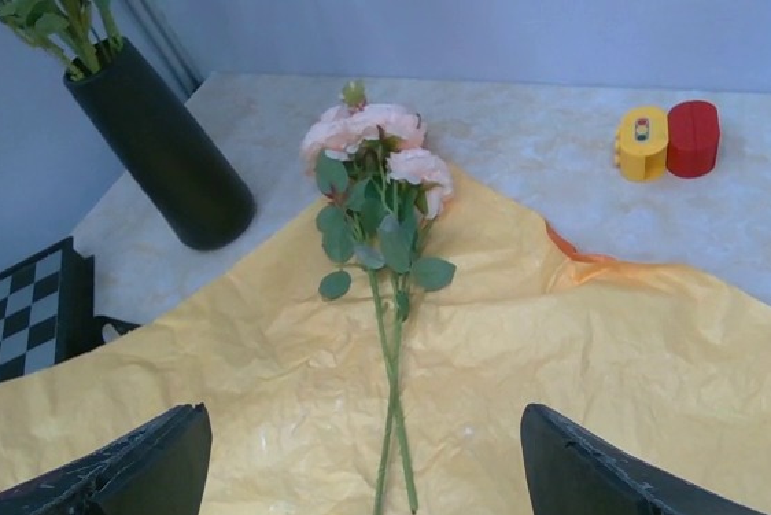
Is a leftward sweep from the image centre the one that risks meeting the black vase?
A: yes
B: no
A
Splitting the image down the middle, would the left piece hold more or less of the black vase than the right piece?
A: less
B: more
B
